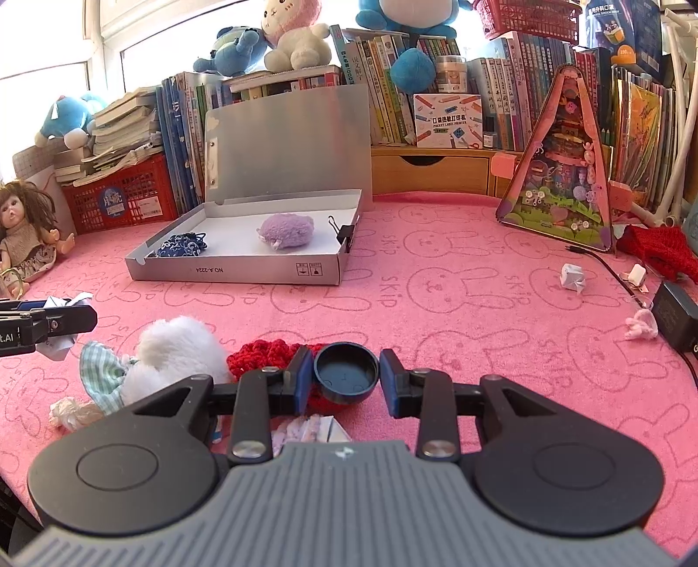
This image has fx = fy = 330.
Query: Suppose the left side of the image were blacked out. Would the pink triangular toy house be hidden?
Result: no
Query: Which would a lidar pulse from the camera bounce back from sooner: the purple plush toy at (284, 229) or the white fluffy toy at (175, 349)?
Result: the white fluffy toy
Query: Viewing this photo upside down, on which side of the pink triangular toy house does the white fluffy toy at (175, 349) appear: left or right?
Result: right
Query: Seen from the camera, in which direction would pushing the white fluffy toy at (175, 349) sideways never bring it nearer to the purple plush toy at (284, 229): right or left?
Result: left
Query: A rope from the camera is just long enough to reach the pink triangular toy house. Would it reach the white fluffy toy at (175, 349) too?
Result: yes
